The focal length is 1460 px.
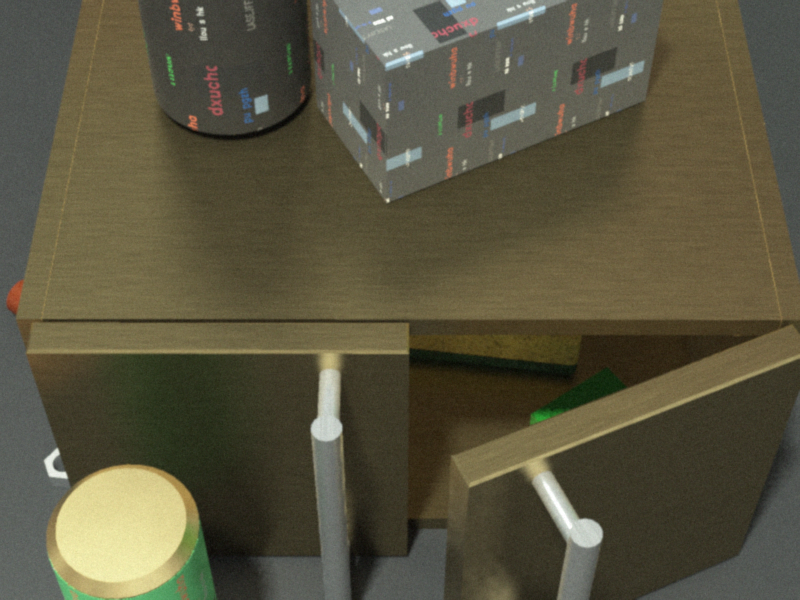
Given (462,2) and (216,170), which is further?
(216,170)

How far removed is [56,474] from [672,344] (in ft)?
0.978

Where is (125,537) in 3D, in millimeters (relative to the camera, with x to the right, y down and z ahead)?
(-94, 82, 502)

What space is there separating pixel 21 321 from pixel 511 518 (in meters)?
0.193

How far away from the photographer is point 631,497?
0.554m

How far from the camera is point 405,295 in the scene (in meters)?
0.543

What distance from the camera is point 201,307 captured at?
0.540 metres

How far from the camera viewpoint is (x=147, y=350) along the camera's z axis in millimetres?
528

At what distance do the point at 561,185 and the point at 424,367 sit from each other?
0.155 m

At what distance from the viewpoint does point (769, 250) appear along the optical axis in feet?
1.825

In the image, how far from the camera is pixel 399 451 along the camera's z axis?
0.579 m

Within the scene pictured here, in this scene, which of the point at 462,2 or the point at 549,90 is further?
the point at 549,90

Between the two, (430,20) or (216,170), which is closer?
(430,20)

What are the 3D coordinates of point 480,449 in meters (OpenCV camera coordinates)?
(0.028, 0.051, 0.501)

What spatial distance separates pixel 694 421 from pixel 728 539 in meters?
0.120

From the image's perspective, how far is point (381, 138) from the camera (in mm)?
548

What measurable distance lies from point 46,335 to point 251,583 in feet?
0.551

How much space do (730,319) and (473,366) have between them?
0.617 feet

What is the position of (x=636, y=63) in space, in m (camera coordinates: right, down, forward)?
(0.095, -0.095, 0.586)

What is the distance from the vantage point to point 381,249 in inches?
21.94

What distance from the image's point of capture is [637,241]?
0.560m
